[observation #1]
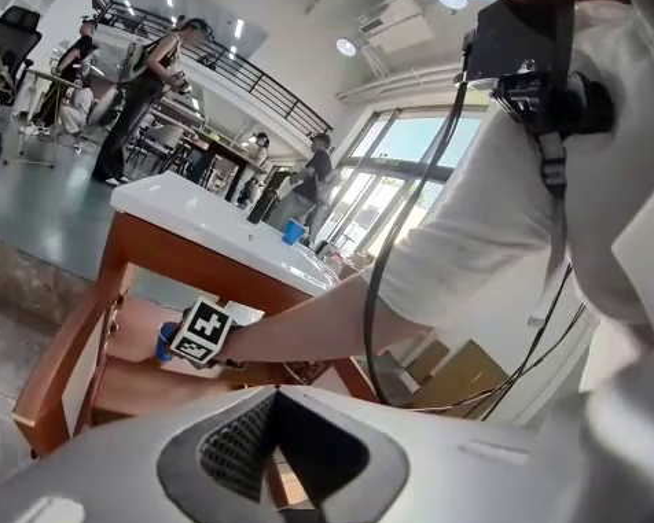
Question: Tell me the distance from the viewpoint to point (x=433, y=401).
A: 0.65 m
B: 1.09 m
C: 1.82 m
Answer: C

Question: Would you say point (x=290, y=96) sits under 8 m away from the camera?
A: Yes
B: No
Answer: A

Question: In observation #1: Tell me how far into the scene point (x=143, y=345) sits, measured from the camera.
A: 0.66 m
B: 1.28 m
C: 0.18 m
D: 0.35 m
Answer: D

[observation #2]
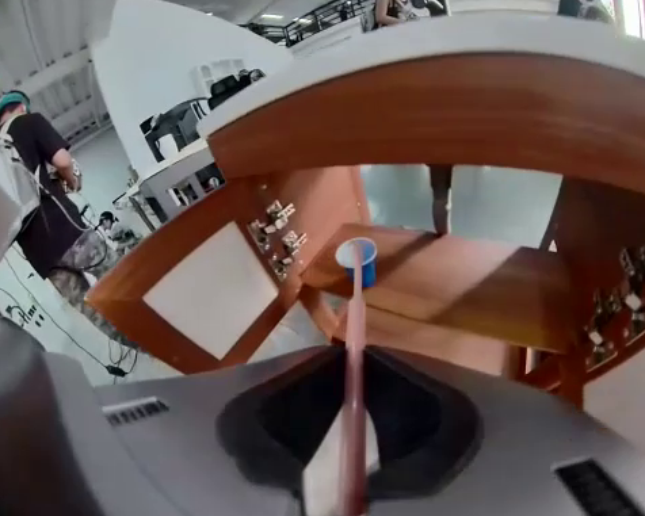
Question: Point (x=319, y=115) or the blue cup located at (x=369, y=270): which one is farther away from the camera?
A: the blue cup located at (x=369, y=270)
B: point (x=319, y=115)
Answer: A

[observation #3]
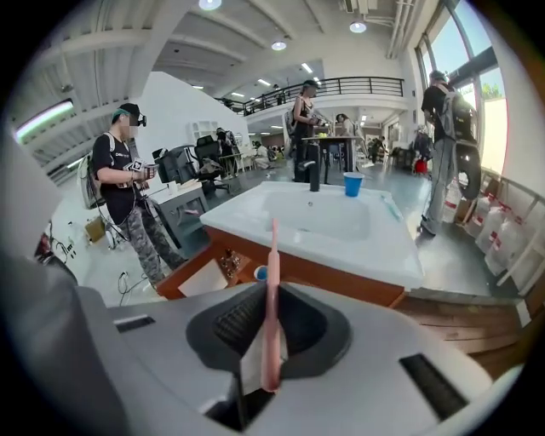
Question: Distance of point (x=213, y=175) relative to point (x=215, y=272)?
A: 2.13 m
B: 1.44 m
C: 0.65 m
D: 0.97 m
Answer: A

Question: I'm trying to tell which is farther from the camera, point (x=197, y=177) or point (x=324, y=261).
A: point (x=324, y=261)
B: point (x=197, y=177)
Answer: B

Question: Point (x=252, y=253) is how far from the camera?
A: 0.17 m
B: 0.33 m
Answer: B

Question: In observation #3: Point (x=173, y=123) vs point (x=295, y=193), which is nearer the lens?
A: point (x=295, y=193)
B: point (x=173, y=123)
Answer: A

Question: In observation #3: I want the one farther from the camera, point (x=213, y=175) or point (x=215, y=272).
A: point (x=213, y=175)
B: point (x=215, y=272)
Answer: A

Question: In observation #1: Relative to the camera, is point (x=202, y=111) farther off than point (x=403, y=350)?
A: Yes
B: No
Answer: A

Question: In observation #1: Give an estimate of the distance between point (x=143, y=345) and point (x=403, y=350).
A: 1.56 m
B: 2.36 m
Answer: B

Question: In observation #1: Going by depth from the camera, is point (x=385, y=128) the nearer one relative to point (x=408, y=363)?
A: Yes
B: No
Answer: B

